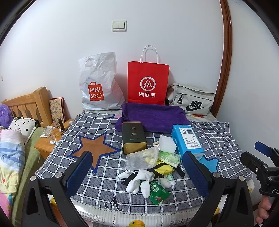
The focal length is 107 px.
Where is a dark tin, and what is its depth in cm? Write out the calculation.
Pixel: (133, 137)
Edges: (122, 138), (145, 137)
Apparent size = sqrt((145 - 122)^2 + (138 - 137)^2) = 23 px
Real size ≈ 7.8 cm
Distance = focal length * real size / apparent size = 107 * 7.8 / 23 = 36.3 cm
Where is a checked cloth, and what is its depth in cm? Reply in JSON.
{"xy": [217, 139], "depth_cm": 43.4}
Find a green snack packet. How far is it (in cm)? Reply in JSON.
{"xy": [157, 193], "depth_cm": 25.3}
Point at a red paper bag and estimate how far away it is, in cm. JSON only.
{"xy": [148, 81], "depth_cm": 56.5}
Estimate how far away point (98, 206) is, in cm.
20.0
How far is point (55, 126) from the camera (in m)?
0.68
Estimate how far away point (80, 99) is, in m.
0.74
